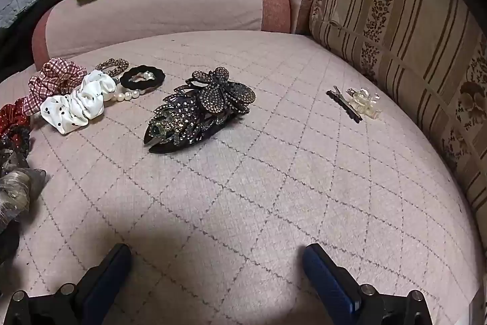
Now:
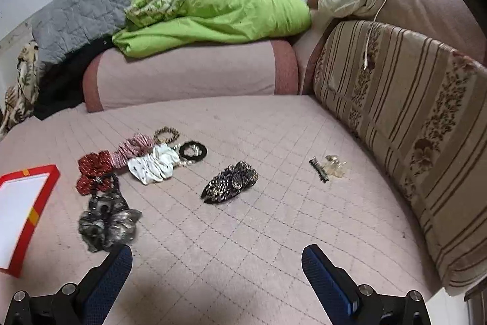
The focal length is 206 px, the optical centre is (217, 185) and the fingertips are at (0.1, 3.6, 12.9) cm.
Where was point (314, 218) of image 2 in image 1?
[362, 177]
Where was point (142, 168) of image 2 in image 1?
[59, 109]
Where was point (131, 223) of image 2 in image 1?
[22, 190]
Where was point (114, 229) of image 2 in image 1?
out of view
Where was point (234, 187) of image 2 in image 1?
[206, 113]
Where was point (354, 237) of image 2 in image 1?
[420, 211]
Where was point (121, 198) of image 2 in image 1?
[17, 155]
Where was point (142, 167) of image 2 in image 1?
[59, 107]
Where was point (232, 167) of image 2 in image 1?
[202, 75]
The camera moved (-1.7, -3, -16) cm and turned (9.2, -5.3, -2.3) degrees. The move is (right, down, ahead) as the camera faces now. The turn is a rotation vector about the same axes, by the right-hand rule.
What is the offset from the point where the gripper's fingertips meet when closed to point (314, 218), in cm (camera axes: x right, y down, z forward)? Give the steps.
Match in image 1: (362, 177)
Lens distortion: too large to triangulate
Depth ~ 28.5 cm
Right of the camera ~ 14.6 cm
Down from the camera ~ 4.9 cm
From the fingertips = (right, down, depth) - fingertips = (14.6, 4.9, 28.5) - (0.1, 3.6, 12.9) = (14.5, 1.3, 15.6) cm
Would closing now pinch that exact spot? no
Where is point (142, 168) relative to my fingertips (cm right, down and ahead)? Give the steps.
Match in image 1: (59, 109)
Lens distortion: too large to triangulate
Depth ~ 34.5 cm
Right of the camera ~ -13.3 cm
Down from the camera ~ -3.0 cm
From the fingertips = (right, down, depth) - fingertips = (-13.3, -3.0, 34.5) - (0.1, 3.6, 12.9) = (-13.4, -6.6, 21.6) cm
Would closing now pinch that exact spot? no
